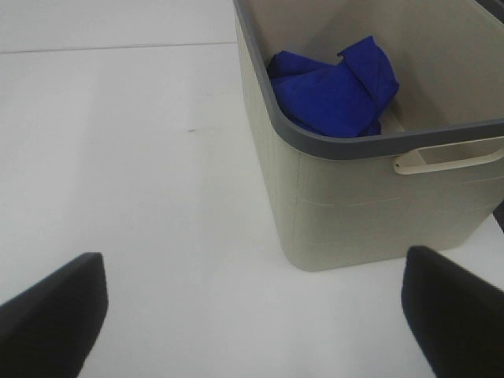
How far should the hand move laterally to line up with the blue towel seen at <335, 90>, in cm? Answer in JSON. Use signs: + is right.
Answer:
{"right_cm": 11.1}
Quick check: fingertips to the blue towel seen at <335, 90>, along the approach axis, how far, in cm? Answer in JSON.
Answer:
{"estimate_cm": 39.0}
